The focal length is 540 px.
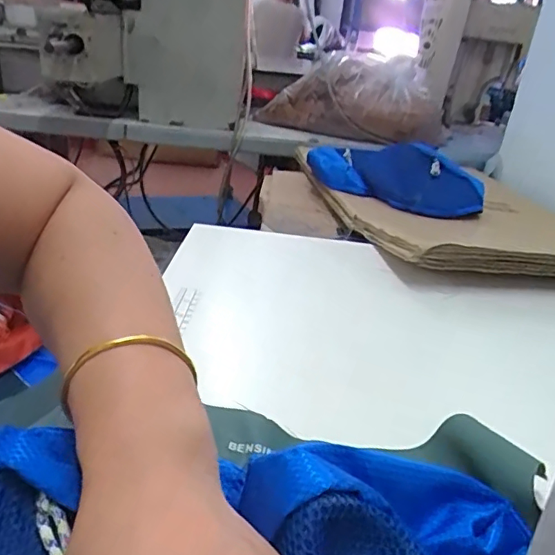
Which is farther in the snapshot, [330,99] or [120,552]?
[330,99]

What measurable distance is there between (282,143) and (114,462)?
1.116 meters

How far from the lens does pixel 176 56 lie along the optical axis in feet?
4.099

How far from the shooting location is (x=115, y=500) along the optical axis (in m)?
0.189

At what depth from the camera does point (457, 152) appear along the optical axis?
1.424m

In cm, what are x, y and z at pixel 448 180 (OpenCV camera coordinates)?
(28.3, -16.1, 88.6)

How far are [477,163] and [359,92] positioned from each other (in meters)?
0.466

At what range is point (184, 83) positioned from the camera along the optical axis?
126.6 centimetres

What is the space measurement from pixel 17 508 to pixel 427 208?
680 millimetres

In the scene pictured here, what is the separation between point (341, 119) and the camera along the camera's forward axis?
1.197 m

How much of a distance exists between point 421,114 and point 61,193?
1.065 m

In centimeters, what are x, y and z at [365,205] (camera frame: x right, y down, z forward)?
(14.1, -11.6, 85.8)

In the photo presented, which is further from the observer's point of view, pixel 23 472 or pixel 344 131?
pixel 344 131

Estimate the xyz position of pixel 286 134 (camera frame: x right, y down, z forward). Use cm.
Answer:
(2.2, -33.8, 126.9)

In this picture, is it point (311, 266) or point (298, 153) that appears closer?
point (311, 266)

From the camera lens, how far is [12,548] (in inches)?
8.72

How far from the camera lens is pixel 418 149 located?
933 millimetres

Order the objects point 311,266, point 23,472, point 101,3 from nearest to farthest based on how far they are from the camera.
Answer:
point 23,472
point 311,266
point 101,3

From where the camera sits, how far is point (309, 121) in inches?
49.74

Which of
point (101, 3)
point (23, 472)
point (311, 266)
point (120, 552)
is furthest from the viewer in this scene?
point (101, 3)

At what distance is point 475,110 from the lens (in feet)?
6.564

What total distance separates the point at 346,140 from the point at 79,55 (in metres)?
0.622

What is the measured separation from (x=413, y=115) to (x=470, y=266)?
78.0 centimetres
